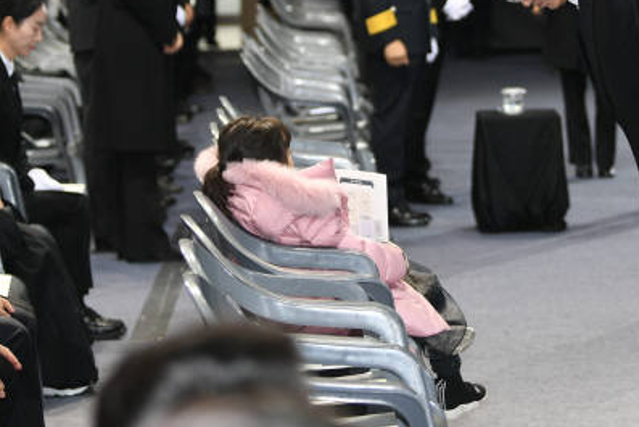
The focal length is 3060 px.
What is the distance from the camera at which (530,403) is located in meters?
8.48

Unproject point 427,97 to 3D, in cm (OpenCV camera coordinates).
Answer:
(50, -54, 1429)

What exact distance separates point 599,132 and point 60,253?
6.58 m

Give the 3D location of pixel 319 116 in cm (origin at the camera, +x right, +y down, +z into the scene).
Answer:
(0, -43, 1373)

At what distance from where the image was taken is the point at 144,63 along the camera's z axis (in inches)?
465

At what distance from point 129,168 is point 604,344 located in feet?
9.62

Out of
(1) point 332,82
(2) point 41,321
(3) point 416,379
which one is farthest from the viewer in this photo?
(1) point 332,82

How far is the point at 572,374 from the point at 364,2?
435cm

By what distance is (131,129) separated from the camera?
11.8 meters

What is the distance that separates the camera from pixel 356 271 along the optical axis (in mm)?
7209

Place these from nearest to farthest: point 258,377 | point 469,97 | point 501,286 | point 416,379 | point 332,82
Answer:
point 258,377 < point 416,379 < point 501,286 < point 332,82 < point 469,97

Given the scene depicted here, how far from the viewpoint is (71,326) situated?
846 centimetres

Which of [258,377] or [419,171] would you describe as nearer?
[258,377]

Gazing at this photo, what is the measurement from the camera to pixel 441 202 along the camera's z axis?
1440cm

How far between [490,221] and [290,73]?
153cm

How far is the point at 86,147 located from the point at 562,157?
2190mm

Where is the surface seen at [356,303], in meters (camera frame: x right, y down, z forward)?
(0.08, 0.19, 6.43)

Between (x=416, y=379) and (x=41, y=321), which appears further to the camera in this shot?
(x=41, y=321)

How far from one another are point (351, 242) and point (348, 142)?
214 inches

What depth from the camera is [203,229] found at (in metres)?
7.13

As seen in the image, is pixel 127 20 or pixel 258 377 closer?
pixel 258 377

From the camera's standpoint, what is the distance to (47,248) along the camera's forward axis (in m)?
8.55

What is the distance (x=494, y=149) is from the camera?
13.1 m
